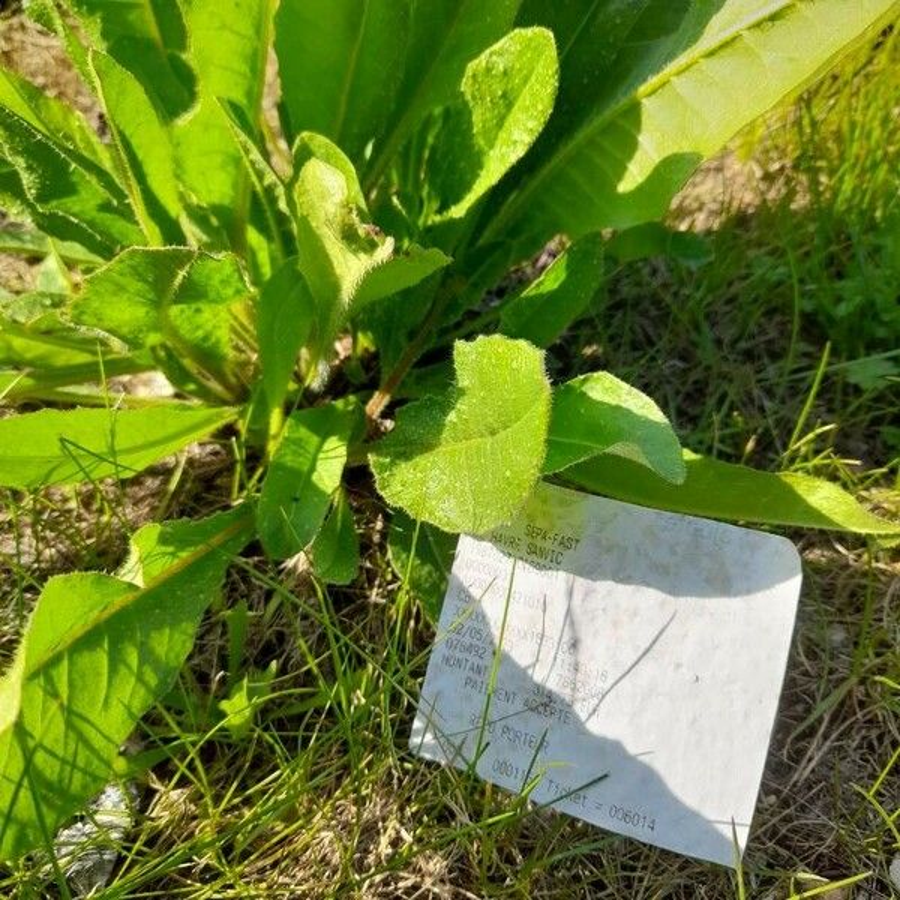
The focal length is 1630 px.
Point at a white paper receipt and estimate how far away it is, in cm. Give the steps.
Location: (617, 668)
Opposite edges: (443, 617), (773, 713)
Size in pixels = sqrt((773 - 443)**2 + (713 - 617)**2) = 344 px
Actual size ~ 6.1 cm
Depth = focal length * actual size / size in pixels = 1630 * 6.1 / 344 = 28.9 cm
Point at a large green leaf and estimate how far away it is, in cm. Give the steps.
Location: (347, 245)
Opposite edges: (308, 146), (372, 302)
Size in pixels = sqrt((372 - 308)**2 + (302 - 146)**2) = 169 px
Actual size ~ 2.8 cm
Depth = focal length * actual size / size in pixels = 1630 * 2.8 / 169 = 27.0 cm
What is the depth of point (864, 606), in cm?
32.3
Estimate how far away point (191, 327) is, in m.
0.307
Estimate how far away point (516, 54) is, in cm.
28.0
